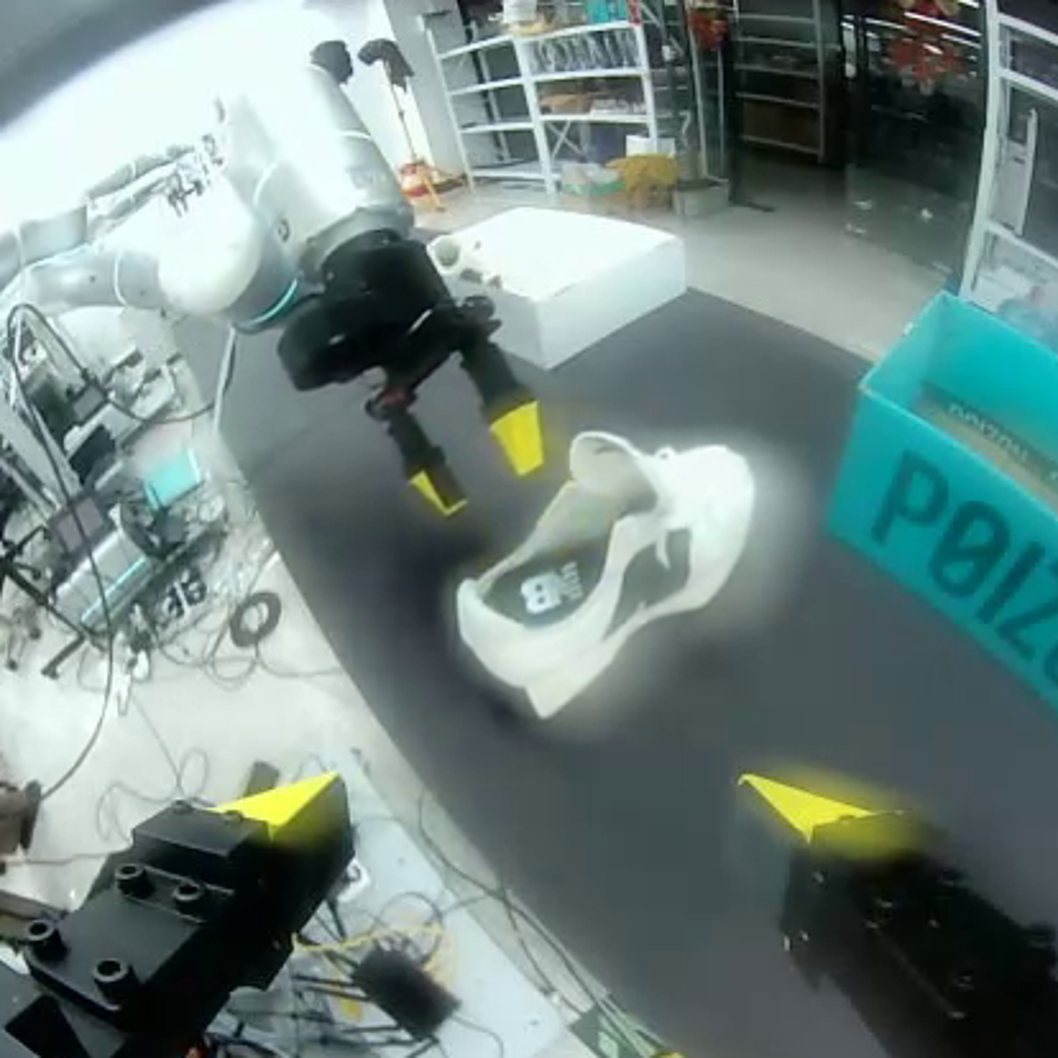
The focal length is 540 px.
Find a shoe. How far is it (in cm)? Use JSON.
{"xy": [635, 545], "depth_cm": 35.6}
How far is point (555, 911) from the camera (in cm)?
31.9
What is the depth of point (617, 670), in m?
0.411
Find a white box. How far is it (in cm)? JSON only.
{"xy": [578, 256], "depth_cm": 70.7}
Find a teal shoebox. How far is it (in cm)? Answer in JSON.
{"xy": [1005, 486], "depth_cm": 26.2}
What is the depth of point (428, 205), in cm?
388.8
